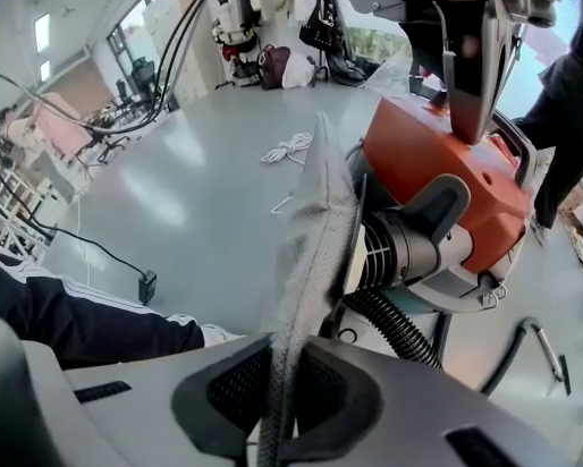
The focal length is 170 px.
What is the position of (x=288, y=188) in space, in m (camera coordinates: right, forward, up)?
(-0.010, 0.665, 0.176)

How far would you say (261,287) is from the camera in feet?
1.538

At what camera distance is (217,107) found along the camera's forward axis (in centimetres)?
128.0

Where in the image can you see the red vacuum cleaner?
[444,177]

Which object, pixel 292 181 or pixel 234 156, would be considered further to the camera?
pixel 234 156

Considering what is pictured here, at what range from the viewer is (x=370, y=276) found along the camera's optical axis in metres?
0.151

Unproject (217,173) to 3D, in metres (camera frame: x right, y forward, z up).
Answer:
(-0.342, 0.745, 0.283)

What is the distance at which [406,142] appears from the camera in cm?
13.9

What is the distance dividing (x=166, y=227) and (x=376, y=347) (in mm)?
835

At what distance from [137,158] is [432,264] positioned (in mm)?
1651

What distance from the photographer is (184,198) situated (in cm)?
67.5

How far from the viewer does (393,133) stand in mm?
147

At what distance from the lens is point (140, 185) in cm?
77.5

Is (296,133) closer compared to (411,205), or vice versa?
(411,205)

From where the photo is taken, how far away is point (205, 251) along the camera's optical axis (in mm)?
536

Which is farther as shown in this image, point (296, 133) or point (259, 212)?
point (296, 133)

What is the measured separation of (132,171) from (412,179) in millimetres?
1447

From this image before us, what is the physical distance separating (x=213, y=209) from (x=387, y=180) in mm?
614
